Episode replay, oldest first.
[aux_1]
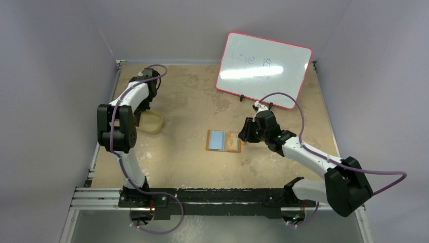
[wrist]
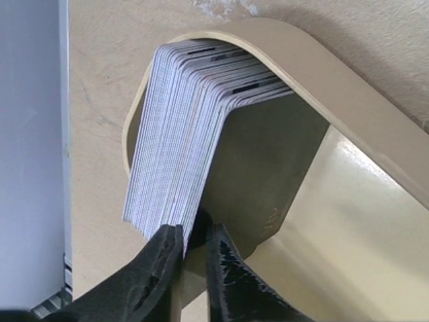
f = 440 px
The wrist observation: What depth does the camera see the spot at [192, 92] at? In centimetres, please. The distance from the camera to the spot at [192, 92] comes out to 13.1 cm.
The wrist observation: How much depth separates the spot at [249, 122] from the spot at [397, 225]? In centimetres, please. The difference in camera distance, the spot at [397, 225] minus the spot at [249, 122], is 4.5 cm.
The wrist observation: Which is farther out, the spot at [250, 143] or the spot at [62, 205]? Depth comparison of the spot at [250, 143] and the spot at [62, 205]: the farther is the spot at [62, 205].
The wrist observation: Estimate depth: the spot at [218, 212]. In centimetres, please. The photo places the spot at [218, 212] at a depth of 15.4 cm.
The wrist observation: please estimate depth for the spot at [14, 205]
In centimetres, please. The spot at [14, 205] has a depth from the camera of 36.3 cm.
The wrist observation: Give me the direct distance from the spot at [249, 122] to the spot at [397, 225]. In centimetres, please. distance from the spot at [249, 122] to the spot at [397, 225] is roughly 8.7 cm
